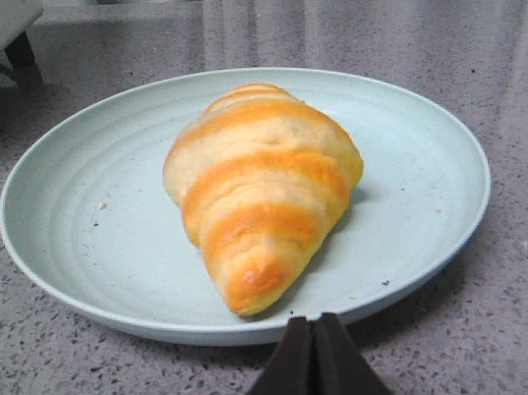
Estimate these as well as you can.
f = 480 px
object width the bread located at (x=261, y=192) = 7.6 cm
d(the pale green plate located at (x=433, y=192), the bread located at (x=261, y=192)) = 9.1 cm
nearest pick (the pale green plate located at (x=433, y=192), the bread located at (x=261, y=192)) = the bread
